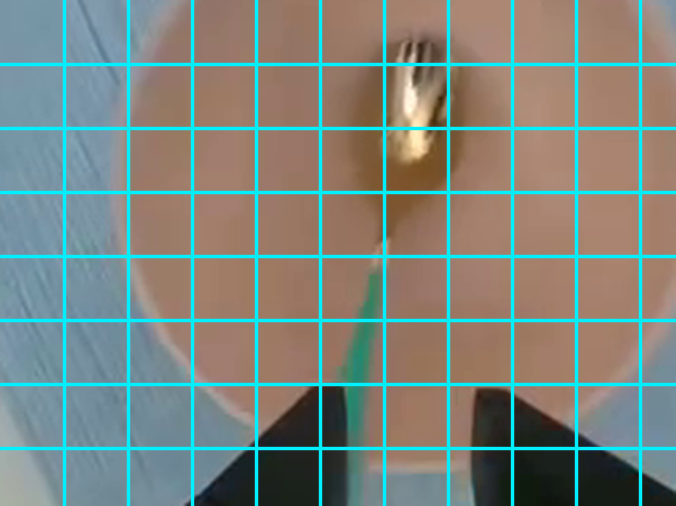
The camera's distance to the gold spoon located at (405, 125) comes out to 11.9 inches.
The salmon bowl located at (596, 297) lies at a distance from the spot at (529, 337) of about 1.0 inches.
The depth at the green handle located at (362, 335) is 12.2 inches.
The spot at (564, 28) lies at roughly 11.5 inches from the camera.
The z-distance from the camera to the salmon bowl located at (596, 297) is 11.7 inches.
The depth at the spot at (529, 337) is 11.8 inches.
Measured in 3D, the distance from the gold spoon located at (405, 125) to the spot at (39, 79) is 5.0 inches.
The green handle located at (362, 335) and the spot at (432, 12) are 4.5 inches apart.
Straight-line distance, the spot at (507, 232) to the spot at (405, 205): 1.5 inches.
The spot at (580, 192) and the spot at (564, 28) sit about 2.2 inches from each other.
